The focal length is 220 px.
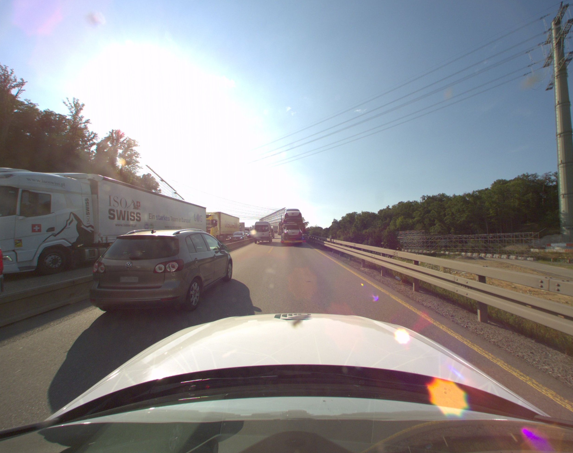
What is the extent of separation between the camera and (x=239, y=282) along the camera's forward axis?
6704mm

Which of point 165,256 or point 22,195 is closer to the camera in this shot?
point 165,256

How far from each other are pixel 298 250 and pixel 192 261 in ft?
44.5

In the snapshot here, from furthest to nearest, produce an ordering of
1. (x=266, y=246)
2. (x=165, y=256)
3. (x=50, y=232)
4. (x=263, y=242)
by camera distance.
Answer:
(x=263, y=242) > (x=266, y=246) > (x=50, y=232) > (x=165, y=256)

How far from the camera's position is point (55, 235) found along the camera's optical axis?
8.25 m

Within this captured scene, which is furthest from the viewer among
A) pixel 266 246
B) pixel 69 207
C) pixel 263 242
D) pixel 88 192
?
pixel 263 242

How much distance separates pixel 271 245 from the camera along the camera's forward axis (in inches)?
928

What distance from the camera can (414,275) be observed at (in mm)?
5309

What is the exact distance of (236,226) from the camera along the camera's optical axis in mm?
39852

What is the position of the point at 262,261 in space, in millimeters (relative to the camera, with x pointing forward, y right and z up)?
(11376, -1217, -1748)

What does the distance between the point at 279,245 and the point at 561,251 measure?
4425 inches

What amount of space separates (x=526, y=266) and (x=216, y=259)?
3344 inches

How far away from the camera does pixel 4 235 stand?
435cm

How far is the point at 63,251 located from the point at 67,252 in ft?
0.40

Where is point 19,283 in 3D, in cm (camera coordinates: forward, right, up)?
(451, -527, -111)

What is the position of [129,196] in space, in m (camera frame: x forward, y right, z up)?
(12.13, -8.40, 1.54)

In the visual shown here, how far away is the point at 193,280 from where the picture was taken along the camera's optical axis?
4.44m

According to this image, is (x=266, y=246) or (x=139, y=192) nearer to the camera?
(x=139, y=192)

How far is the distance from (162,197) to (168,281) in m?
13.7

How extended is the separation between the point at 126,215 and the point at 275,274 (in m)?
9.24

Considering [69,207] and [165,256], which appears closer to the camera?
[165,256]

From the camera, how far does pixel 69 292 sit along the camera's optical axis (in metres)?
4.84

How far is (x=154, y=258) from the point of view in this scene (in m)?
3.80
